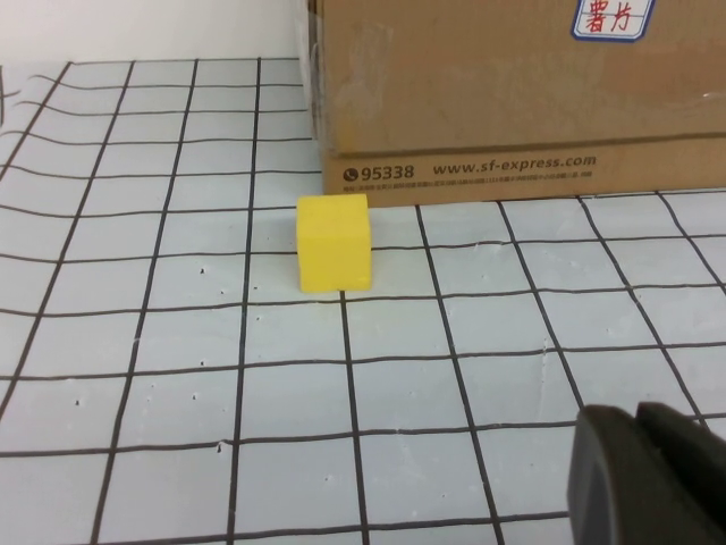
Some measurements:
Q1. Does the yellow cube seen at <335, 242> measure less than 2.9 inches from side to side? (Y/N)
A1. Y

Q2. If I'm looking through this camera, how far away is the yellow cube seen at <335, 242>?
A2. 328 millimeters

